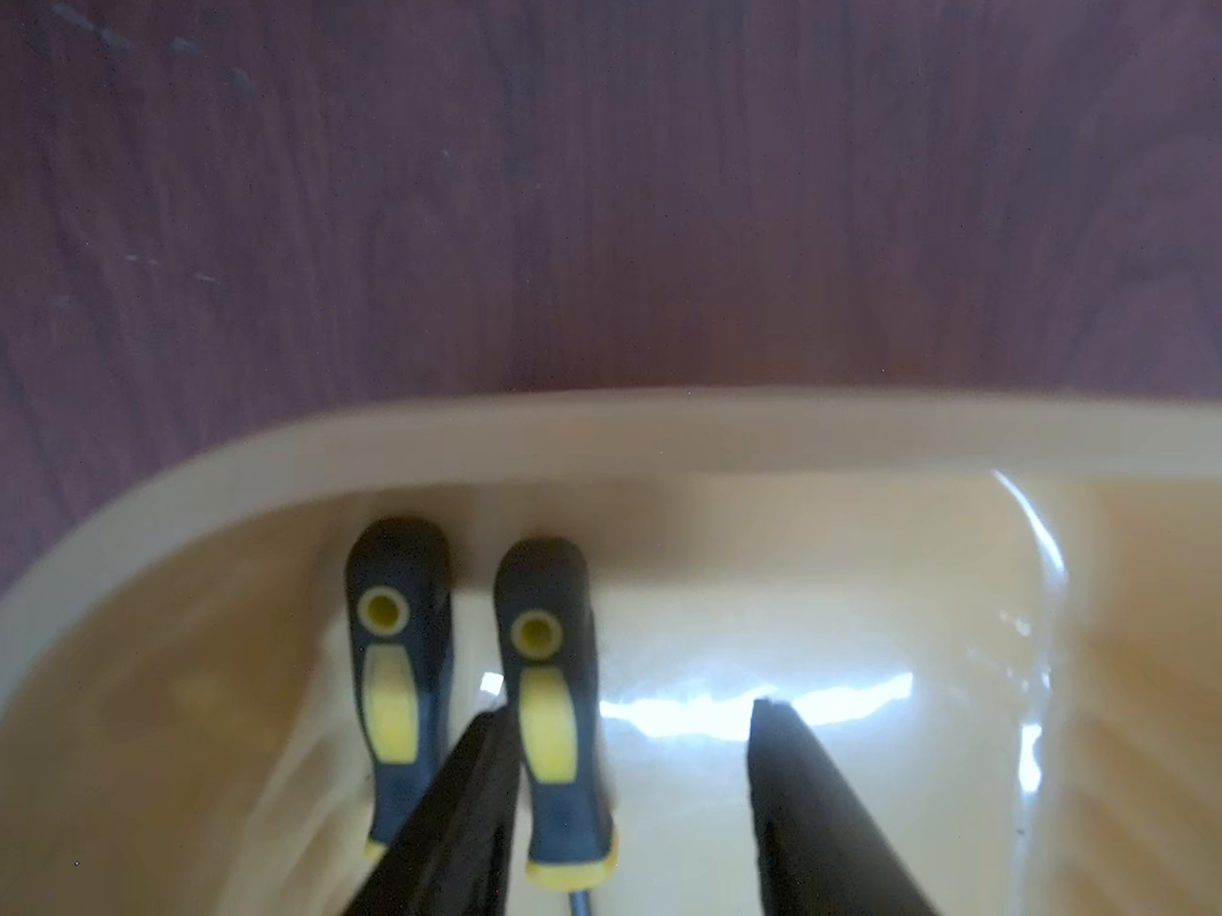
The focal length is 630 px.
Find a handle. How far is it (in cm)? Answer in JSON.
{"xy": [401, 615], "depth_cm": 10.7}
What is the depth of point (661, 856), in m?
0.13
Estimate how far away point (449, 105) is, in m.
0.11
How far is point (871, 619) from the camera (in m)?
0.12
